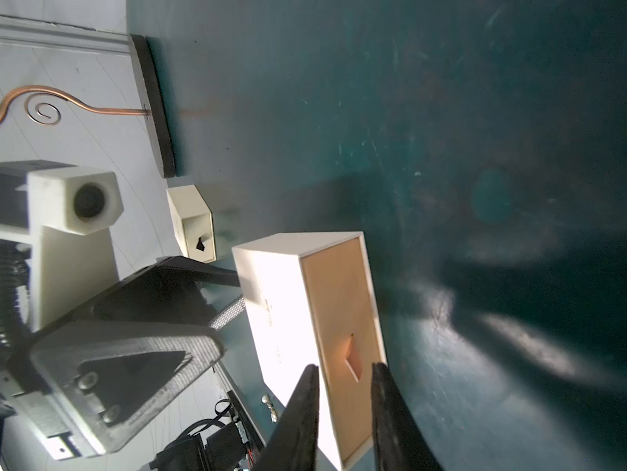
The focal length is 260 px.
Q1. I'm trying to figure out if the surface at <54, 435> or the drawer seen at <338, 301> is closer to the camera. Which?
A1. The drawer seen at <338, 301>

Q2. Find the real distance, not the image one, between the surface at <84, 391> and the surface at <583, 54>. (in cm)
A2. About 22.0 centimetres

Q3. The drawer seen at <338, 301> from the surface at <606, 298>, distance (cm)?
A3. About 8.0 centimetres

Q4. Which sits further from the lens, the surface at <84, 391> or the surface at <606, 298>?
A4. The surface at <84, 391>

